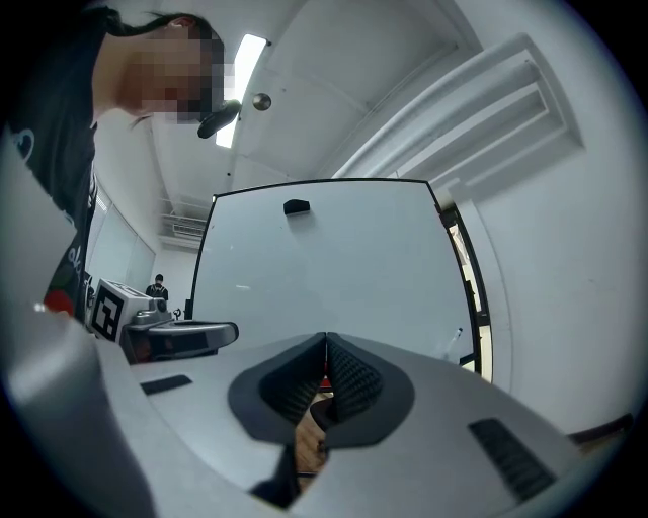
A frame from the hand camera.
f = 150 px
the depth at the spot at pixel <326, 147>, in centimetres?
196.4cm
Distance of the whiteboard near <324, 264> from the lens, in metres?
0.582m
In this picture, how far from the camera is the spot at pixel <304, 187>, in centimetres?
71.9cm
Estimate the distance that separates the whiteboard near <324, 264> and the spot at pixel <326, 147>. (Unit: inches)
85.1in
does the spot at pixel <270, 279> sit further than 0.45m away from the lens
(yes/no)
Yes
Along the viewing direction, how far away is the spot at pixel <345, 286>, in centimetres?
55.1cm
